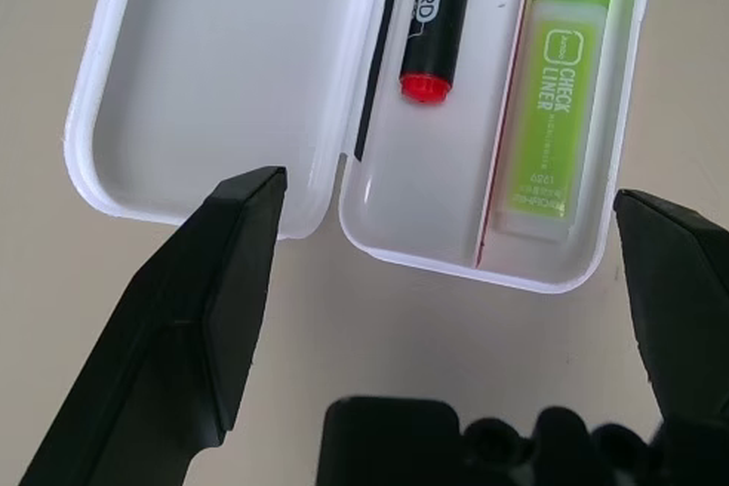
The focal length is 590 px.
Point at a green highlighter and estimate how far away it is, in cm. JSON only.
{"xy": [565, 25], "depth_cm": 19.3}
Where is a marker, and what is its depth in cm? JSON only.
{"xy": [427, 77], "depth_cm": 19.6}
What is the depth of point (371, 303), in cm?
19.9
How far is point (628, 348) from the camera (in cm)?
18.0
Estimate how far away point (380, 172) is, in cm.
20.3
